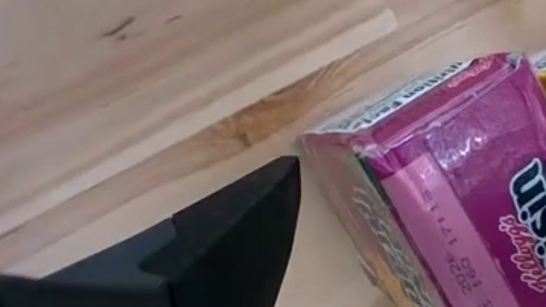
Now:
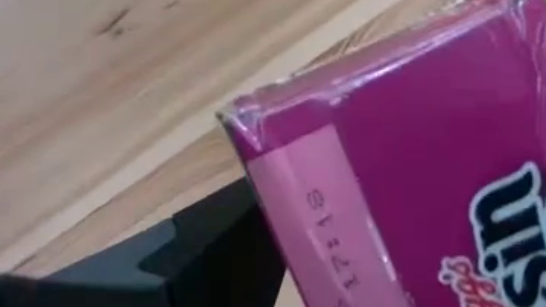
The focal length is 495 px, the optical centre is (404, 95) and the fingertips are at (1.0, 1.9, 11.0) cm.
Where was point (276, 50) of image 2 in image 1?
[262, 70]
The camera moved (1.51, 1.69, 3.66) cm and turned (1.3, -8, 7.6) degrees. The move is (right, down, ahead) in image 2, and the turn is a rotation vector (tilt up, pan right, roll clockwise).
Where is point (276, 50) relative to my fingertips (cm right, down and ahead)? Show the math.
Match in image 1: (262, 70)
Lens distortion: small
Without the rotation = (262, 70) rotated by (-1.3, 8, -7.6) degrees = (333, 96)
Parallax in x = 333 - 276 = 57 px
Pixels from centre = 333 - 404 = -71 px
Depth = (focal length * move right - pixels from centre * move ahead) / parallax = (495 * 1.51 - (-71) * 3.66) / 57 = (747.45 - (-259.86)) / 57 = 1007.31 / 57 = 17.7 cm
Right of the camera = (x - centre x) * depth / focal length = (276 - 404) * 17.7 / 495 = -4.6 cm
Down from the camera = (y - centre y) * depth / focal length = (50 - 95) * 17.7 / 495 = -1.6 cm
From the fingertips = (right, down, depth) - fingertips = (-4.6, -1.6, 17.7) - (1.0, 1.9, 11.0) = (-5.6, -3.5, 6.7) cm
Between the fingers? no
